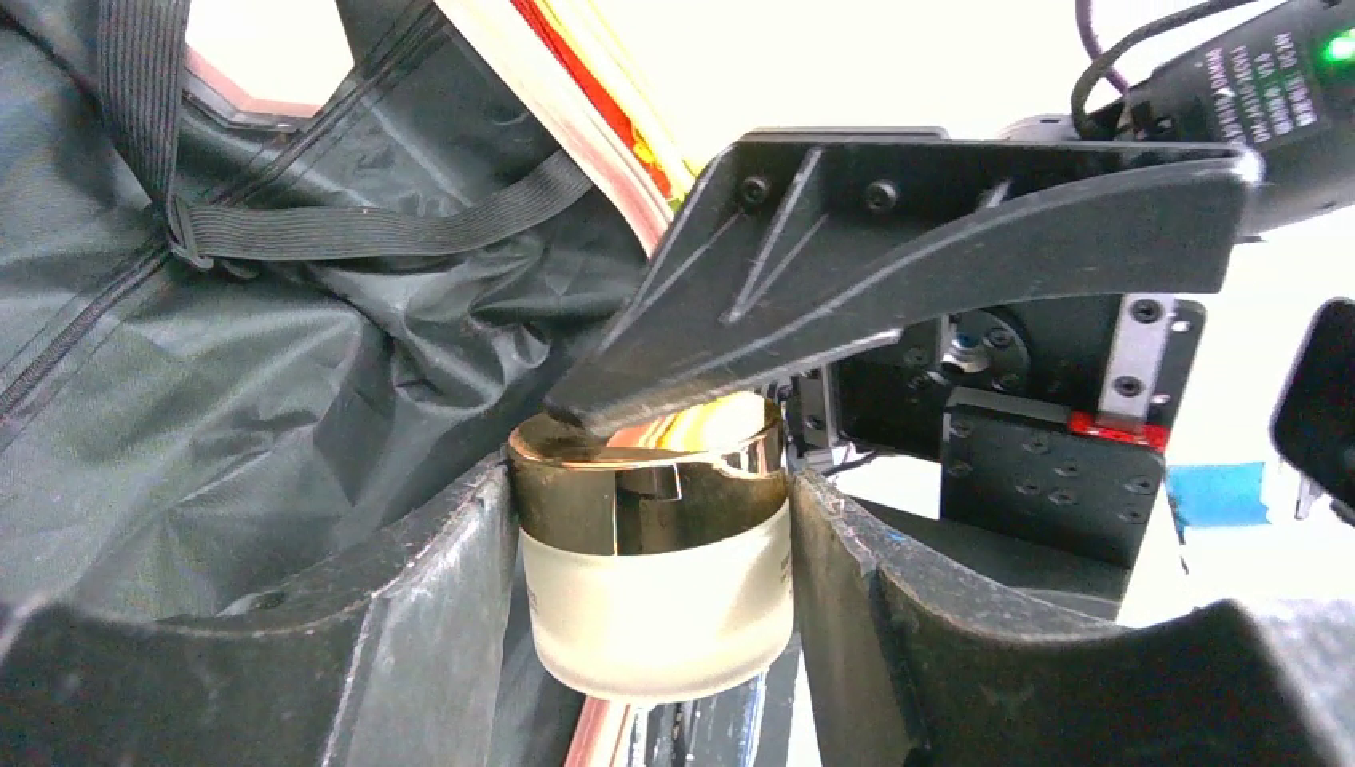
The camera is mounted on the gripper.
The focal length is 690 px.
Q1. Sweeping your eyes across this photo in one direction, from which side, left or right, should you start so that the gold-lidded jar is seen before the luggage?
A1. right

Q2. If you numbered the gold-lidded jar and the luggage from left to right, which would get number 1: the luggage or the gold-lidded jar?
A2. the luggage

